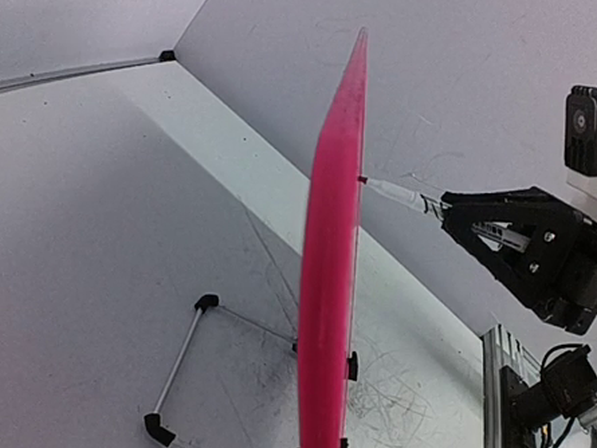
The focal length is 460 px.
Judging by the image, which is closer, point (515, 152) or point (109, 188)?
point (109, 188)

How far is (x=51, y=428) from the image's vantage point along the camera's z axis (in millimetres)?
238

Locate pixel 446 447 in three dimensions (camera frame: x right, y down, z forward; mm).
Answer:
(168, 257, 464)

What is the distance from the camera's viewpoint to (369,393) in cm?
45.5

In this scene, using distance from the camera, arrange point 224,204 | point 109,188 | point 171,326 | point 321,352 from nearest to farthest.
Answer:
point 321,352, point 171,326, point 109,188, point 224,204

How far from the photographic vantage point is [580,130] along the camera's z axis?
0.795ft

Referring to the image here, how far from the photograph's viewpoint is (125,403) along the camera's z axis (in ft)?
0.939

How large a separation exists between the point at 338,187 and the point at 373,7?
65.0cm

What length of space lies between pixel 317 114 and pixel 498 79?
282mm

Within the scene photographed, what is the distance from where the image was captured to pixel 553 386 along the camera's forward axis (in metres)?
0.519

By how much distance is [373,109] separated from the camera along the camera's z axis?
0.672 m

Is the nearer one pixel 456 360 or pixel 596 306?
pixel 596 306

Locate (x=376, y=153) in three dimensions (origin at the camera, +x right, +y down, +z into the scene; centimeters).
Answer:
(12.0, -10.9, 69.3)

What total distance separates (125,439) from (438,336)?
483 millimetres

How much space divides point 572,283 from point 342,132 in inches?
9.04

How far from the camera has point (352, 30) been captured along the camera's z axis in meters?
0.640

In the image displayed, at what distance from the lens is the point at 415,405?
486 millimetres

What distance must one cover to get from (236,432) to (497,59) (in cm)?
58.0

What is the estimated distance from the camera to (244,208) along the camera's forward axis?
0.544 meters

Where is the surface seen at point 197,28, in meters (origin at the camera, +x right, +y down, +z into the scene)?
(-0.173, -0.330, 0.717)

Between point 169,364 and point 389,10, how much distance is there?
1.823 ft

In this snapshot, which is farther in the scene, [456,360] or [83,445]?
[456,360]

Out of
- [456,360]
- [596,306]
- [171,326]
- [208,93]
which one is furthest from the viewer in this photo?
[208,93]
